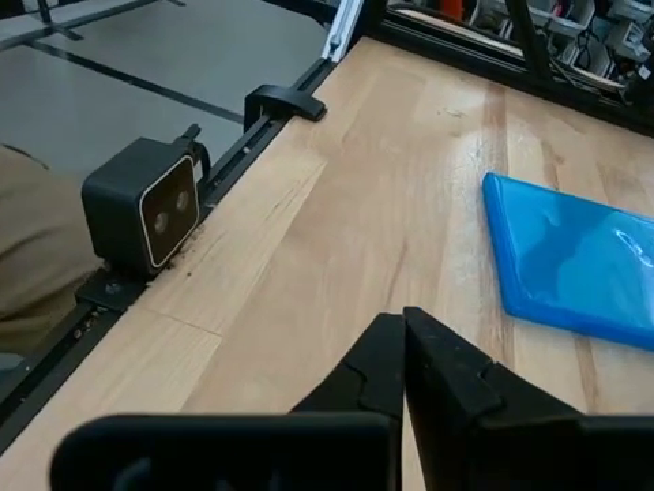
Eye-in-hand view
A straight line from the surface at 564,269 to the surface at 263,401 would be 20.1 cm long.
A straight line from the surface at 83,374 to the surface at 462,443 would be 16.4 cm long.
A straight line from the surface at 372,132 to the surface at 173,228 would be 20.7 cm long.
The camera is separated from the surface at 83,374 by 17.8 cm.
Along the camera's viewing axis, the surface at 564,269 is 26.8 cm out.
